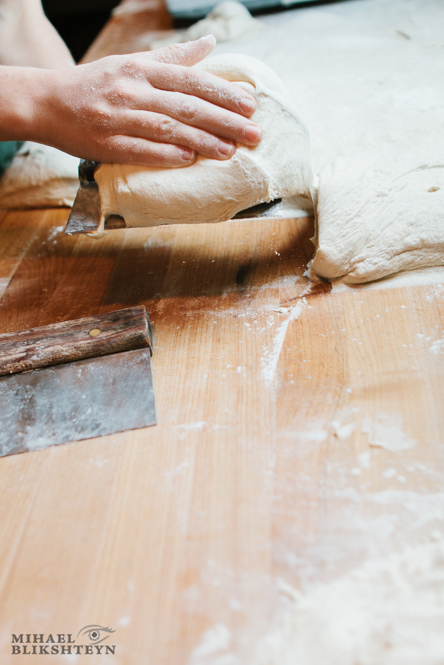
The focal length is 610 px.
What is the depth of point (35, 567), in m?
0.347
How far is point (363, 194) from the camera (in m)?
0.465
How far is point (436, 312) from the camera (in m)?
0.435
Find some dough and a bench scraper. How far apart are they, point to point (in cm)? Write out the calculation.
Dough: at (214, 175), depth ≈ 43.3 cm
Bench scraper: at (92, 205), depth ≈ 45.4 cm
Offset in the image plane ≈ 9.3 cm
Depth offset = 45.4 − 43.3 = 2.1 cm
Total distance = √(offset in the image plane² + depth offset²) = √(9.3² + 2.1²) = 9.5 cm
